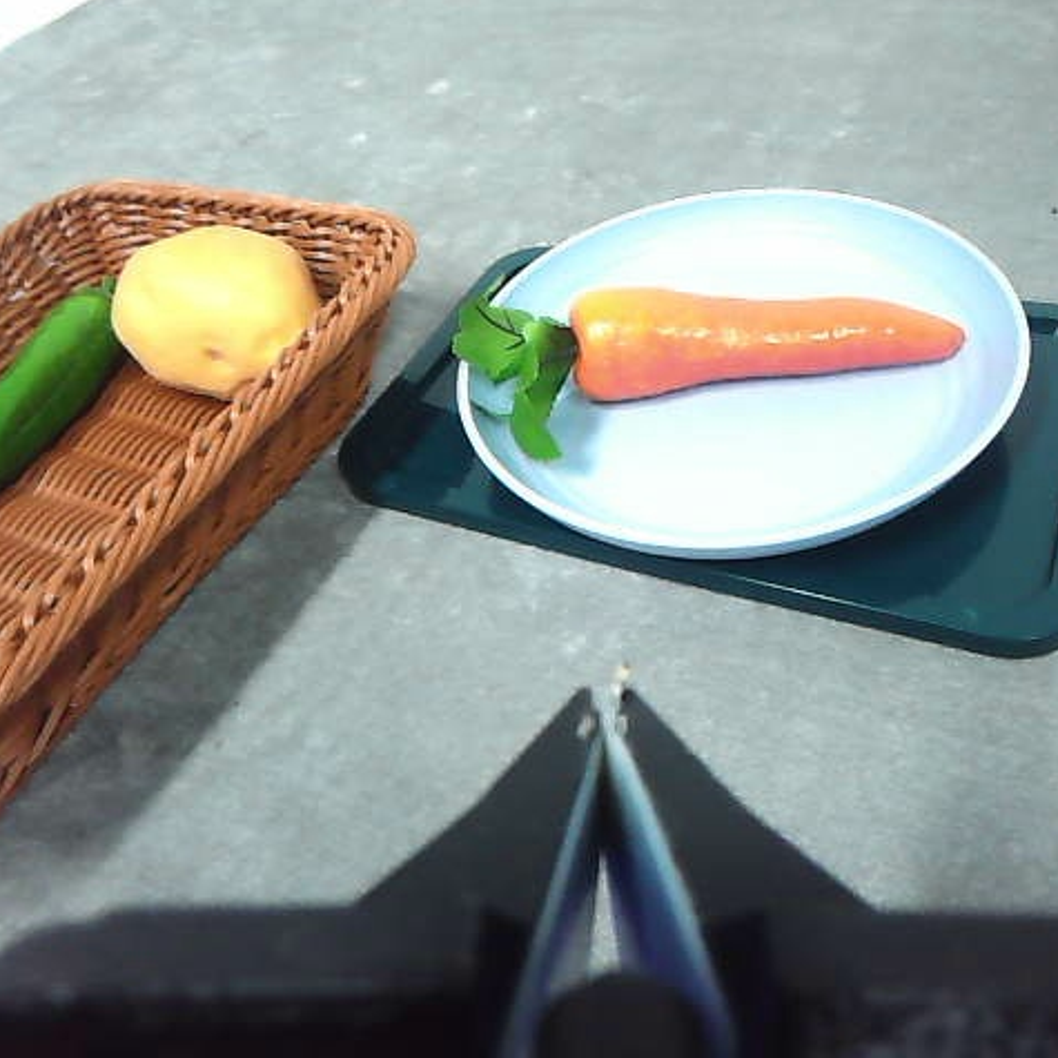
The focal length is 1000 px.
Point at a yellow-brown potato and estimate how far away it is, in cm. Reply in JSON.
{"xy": [214, 306], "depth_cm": 36.3}
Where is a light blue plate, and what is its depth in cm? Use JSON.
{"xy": [767, 479], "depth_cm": 33.4}
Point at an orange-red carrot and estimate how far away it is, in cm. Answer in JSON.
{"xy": [767, 339], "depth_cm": 34.8}
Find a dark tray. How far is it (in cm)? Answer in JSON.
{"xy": [1032, 566], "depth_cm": 29.7}
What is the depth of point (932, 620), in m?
0.288
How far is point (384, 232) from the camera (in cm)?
37.4
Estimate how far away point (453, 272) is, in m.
0.460
